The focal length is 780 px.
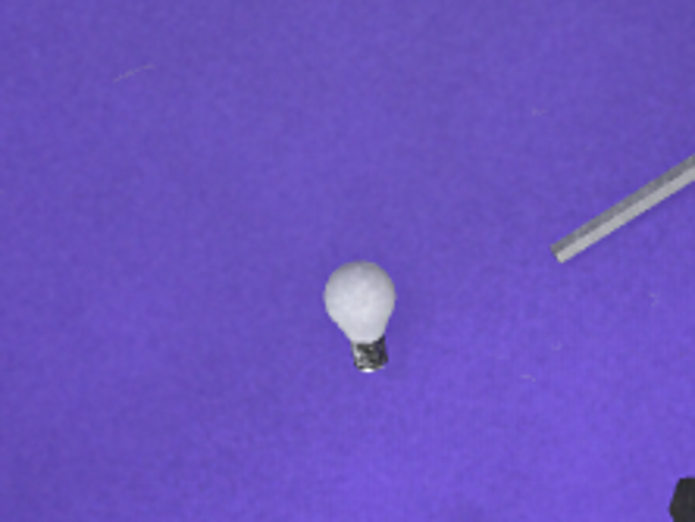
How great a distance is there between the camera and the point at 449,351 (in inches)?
10.71

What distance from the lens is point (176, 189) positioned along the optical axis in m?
0.248

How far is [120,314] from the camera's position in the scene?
269 millimetres

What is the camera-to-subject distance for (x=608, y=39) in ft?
0.735

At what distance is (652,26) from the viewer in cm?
22.2
